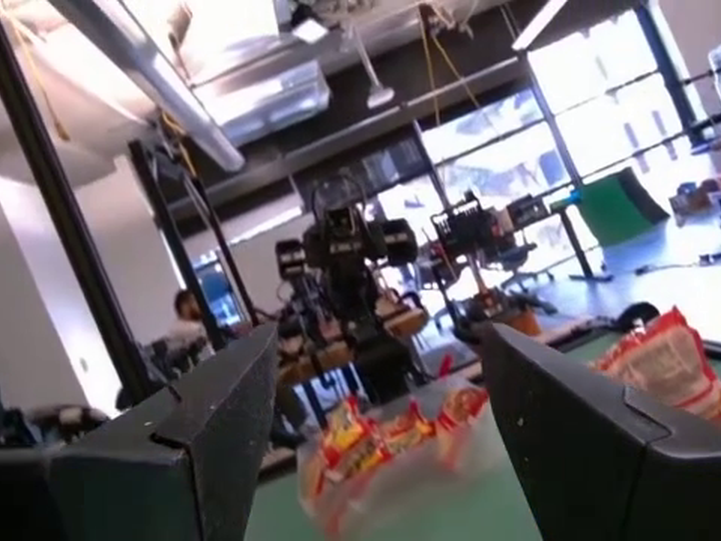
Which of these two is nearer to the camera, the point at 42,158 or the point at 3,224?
the point at 42,158

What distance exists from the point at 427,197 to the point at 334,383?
3.521 metres

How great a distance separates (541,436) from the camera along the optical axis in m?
0.086

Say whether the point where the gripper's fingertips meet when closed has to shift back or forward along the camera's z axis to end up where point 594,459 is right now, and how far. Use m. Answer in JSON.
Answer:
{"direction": "back", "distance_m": 0.038}

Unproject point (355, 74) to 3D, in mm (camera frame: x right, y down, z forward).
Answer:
(-53, -1835, 4601)

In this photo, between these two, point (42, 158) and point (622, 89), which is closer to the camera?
point (42, 158)

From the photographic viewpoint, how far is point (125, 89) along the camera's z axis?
3414 millimetres

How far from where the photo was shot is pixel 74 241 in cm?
63.9

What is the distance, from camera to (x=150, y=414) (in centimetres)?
6.6

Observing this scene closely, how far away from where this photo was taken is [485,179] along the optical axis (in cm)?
463.3

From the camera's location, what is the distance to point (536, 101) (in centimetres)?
462.5

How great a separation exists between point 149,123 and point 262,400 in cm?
426.3

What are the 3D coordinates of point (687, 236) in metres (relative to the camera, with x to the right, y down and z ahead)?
(2.629, -0.273, 4.015)

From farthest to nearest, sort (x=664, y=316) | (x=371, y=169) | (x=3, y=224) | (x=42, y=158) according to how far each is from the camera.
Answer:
1. (x=371, y=169)
2. (x=3, y=224)
3. (x=42, y=158)
4. (x=664, y=316)

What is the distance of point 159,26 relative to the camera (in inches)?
118.18

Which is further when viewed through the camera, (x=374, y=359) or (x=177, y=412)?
(x=374, y=359)

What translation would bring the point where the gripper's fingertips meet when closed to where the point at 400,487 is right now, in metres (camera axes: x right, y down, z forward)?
(0.034, 0.208, 0.405)

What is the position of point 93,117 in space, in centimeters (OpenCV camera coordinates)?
(-191.6, -109.5, 345.0)

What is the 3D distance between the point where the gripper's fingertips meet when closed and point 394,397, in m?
0.660

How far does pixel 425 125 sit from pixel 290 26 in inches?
69.87

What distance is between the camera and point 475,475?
0.540 m

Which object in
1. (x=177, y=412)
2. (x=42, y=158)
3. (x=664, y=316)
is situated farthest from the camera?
(x=42, y=158)

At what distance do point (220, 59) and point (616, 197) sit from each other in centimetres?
317.9

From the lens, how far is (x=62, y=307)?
3.455m

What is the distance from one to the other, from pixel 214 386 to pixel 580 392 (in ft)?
0.182

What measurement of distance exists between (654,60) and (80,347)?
5.488 meters

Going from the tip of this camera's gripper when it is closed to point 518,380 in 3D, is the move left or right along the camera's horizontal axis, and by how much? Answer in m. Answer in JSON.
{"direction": "right", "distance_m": 0.022}
